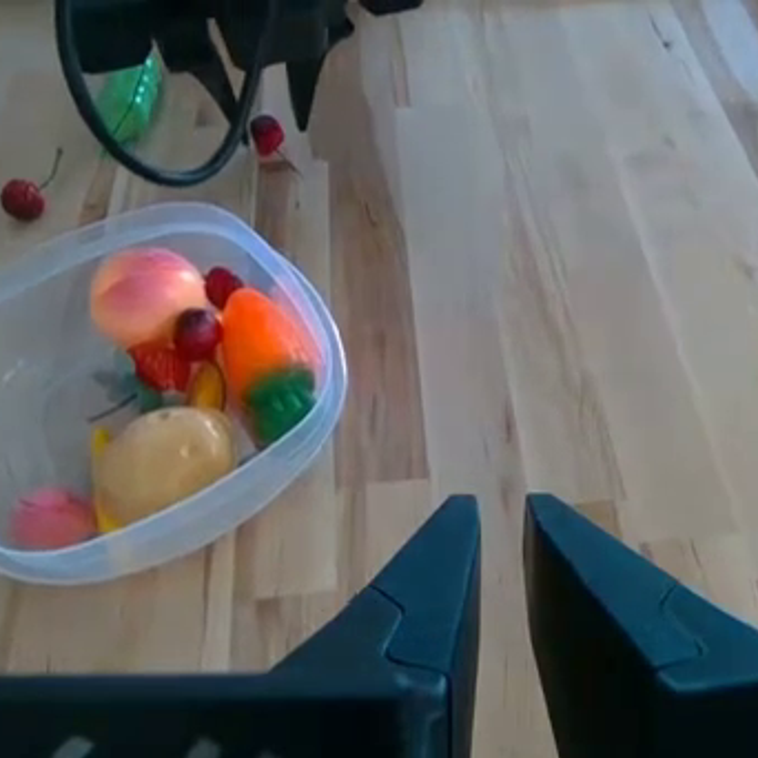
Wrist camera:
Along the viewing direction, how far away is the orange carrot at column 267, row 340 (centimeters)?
approx. 33.0 centimeters
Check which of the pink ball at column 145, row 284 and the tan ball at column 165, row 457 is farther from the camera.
the pink ball
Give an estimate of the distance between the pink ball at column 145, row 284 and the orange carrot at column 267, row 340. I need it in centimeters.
approx. 6.4 centimeters
